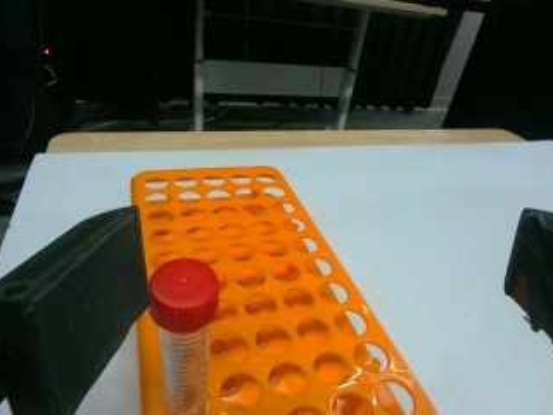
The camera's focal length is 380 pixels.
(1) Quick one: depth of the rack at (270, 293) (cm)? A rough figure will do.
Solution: 21 cm
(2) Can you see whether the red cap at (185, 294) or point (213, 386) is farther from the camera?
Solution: point (213, 386)
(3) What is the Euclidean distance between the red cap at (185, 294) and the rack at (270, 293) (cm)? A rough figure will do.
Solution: 11 cm
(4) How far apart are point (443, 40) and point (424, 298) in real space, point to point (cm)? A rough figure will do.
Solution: 263 cm
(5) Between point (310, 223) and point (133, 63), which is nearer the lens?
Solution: point (310, 223)
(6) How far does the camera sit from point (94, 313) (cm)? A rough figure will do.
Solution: 7 cm
